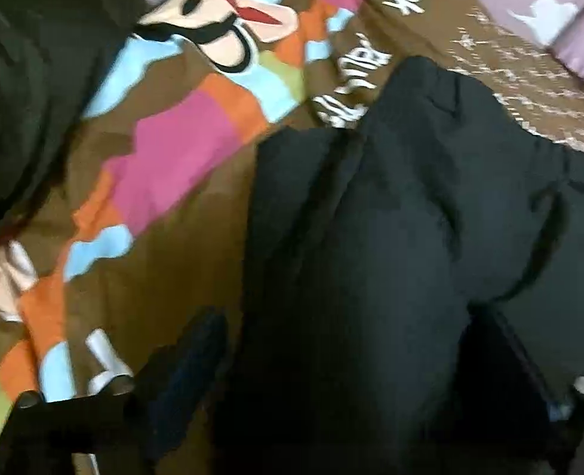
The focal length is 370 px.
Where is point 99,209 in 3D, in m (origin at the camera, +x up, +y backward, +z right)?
(0.019, -0.254, -0.150)

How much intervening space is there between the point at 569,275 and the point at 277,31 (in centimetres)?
50.3

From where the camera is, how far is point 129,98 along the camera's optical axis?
0.322m

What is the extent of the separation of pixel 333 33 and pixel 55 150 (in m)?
0.442

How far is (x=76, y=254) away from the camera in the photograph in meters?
0.221

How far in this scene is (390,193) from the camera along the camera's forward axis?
0.119m

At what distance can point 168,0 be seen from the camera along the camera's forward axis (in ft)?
1.434

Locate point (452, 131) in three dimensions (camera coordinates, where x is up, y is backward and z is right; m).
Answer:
(0.047, -0.144, 0.070)

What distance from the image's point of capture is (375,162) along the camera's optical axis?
0.129m

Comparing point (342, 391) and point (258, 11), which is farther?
point (258, 11)

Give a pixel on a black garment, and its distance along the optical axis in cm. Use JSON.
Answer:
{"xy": [443, 226], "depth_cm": 11.7}

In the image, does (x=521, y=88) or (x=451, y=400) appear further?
(x=521, y=88)

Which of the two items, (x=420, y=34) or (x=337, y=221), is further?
(x=420, y=34)

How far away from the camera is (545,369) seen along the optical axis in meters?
0.066

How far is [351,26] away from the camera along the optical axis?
1.744 feet

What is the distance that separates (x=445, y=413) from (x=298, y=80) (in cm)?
42.0

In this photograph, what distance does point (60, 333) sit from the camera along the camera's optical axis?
182mm

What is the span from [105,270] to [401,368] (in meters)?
0.200
